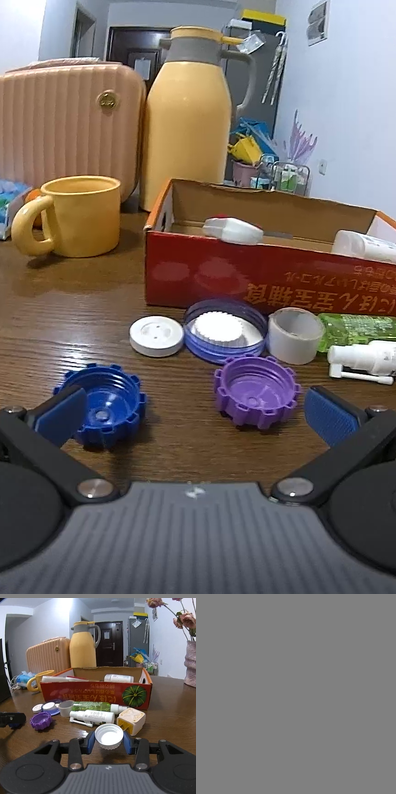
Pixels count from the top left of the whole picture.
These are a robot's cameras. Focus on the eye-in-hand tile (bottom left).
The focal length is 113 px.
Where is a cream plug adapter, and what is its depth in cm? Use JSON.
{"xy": [131, 721], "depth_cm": 18.8}
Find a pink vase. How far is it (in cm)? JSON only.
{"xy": [195, 664], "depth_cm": 39.4}
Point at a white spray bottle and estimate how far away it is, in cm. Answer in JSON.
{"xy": [94, 716], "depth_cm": 21.8}
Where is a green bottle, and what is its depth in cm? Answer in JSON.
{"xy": [94, 706], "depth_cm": 24.4}
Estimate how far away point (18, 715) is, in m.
0.146
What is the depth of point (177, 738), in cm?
18.3
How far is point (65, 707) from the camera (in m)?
0.249
